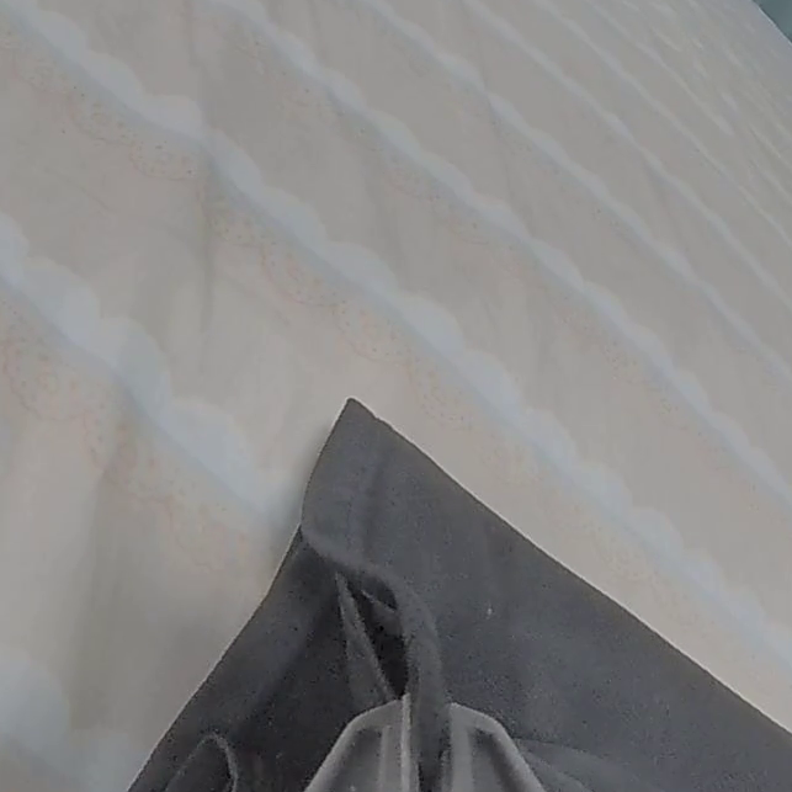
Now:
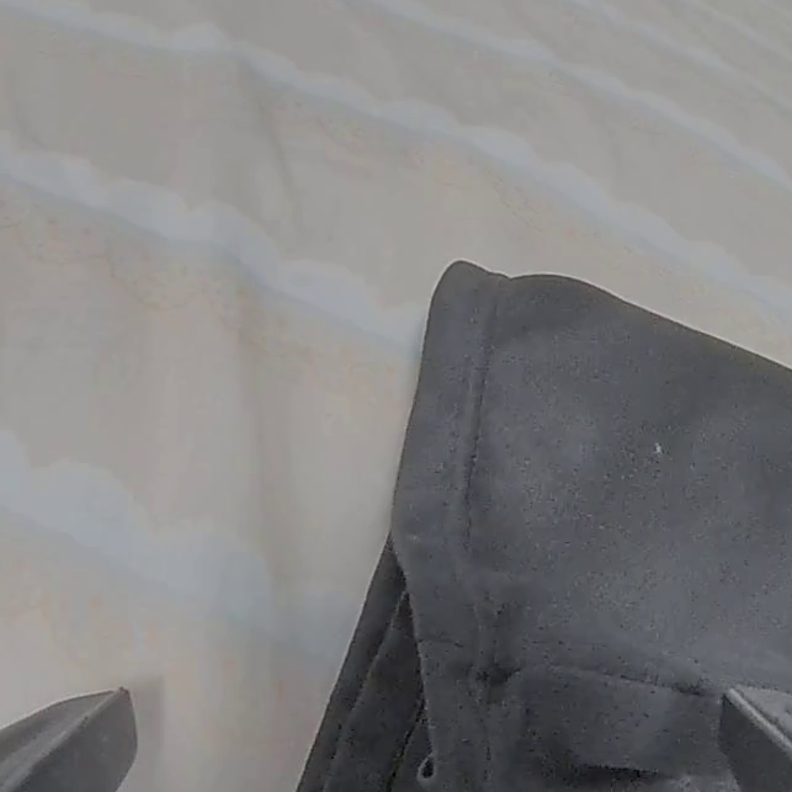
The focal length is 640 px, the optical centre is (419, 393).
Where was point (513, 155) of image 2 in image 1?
[440, 333]
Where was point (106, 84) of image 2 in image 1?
[69, 139]
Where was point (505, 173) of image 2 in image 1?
[425, 352]
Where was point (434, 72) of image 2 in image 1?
[396, 219]
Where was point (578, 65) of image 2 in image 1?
[542, 244]
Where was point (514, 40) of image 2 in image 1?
[489, 200]
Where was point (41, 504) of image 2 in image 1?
out of view
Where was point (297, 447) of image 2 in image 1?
[128, 597]
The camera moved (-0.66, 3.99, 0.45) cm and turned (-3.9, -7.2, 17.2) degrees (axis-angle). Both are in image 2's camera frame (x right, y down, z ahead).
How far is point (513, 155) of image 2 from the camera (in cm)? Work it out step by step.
In image 1: (440, 333)
Lens distortion: too large to triangulate
Depth ≈ 20.4 cm
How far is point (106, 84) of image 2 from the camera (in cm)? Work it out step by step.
In image 1: (69, 139)
Lens distortion: too large to triangulate
Depth ≈ 17.9 cm
